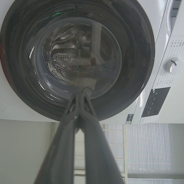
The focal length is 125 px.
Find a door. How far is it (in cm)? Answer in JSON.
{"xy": [20, 76], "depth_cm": 44.1}
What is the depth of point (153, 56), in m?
0.38
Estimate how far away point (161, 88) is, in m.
0.50
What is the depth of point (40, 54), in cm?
46.5
